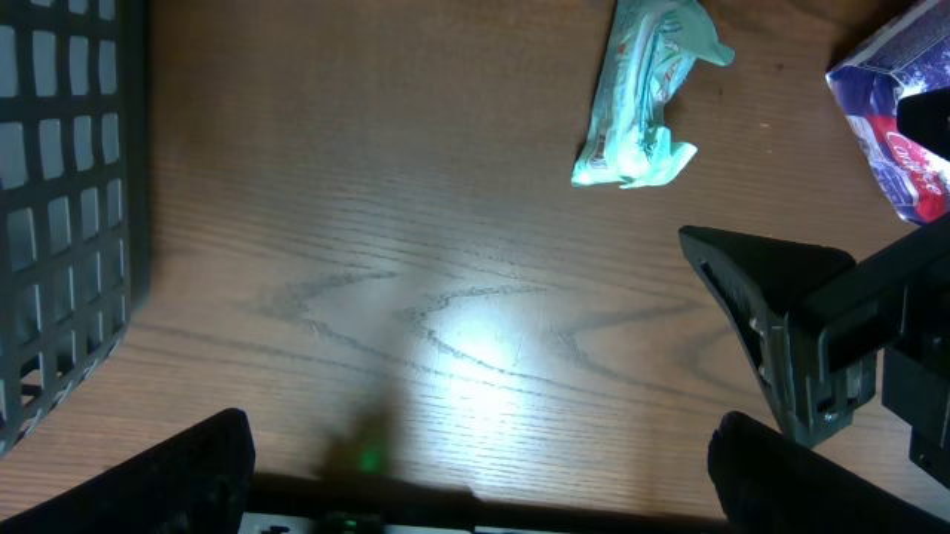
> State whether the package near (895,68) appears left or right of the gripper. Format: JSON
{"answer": "right"}
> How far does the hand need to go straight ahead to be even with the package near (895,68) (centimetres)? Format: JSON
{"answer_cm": 20.6}
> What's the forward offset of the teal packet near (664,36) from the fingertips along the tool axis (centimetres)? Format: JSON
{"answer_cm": 20.4}
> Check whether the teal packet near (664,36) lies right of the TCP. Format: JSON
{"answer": true}
